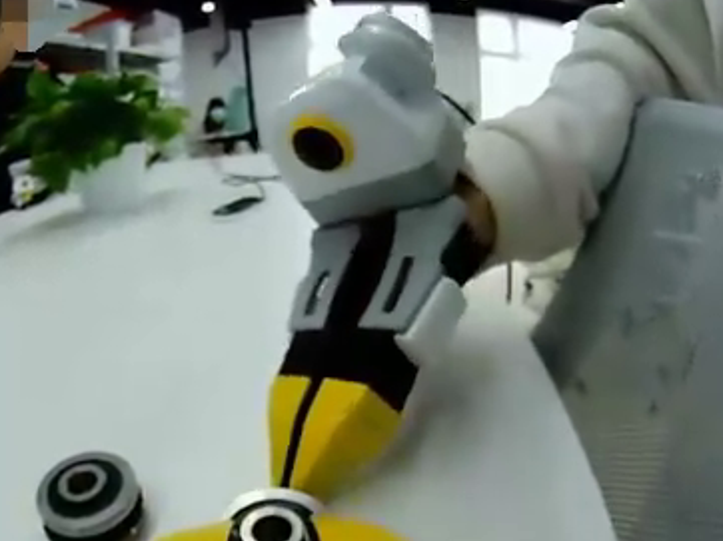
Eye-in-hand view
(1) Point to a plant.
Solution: (88, 124)
